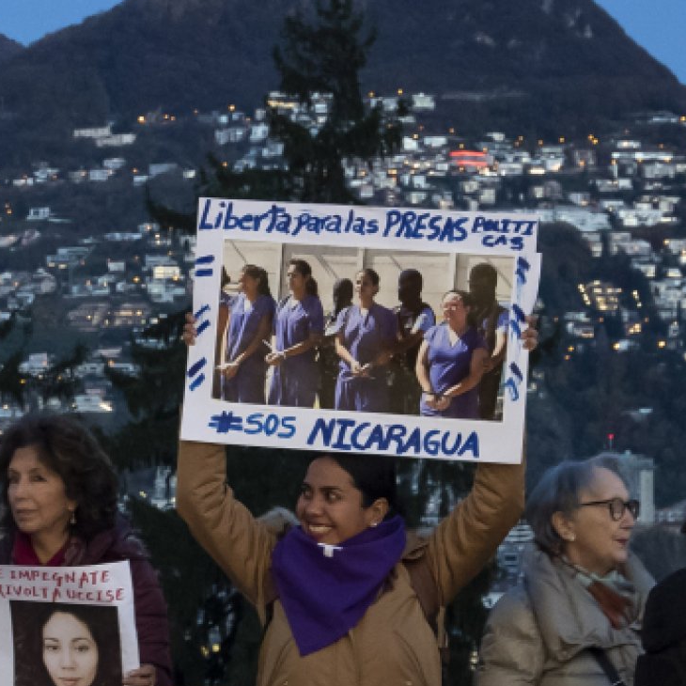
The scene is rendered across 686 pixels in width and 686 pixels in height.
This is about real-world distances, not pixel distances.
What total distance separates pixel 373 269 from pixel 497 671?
0.93m

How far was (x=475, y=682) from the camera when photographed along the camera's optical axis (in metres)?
4.22

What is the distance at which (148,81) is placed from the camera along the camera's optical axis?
2652 inches

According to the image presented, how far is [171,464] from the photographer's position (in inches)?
885

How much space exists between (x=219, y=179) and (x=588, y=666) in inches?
780

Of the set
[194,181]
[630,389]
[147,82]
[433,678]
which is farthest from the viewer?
[147,82]

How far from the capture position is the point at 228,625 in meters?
22.8

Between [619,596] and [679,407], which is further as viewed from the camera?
[679,407]

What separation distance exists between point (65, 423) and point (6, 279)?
127 ft

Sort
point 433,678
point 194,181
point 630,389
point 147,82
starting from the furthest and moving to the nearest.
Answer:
point 147,82 > point 630,389 > point 194,181 > point 433,678

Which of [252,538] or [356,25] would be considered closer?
[252,538]

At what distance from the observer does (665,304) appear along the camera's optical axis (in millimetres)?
44688

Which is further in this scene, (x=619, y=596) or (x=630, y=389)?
(x=630, y=389)

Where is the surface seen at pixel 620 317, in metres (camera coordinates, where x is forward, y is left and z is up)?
(42.27, -6.17, 0.58)

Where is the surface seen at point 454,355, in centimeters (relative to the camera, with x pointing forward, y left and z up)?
(428, -25, -3)

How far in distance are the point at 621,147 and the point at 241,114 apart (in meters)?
22.3

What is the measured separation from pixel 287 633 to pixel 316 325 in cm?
69

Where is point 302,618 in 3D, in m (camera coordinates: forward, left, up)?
(4.19, 0.09, -0.61)

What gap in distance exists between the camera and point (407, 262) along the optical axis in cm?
428

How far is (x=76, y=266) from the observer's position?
4452cm

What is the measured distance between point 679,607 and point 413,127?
919 inches

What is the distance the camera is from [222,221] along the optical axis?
14.2 feet

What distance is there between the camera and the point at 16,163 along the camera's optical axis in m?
58.0
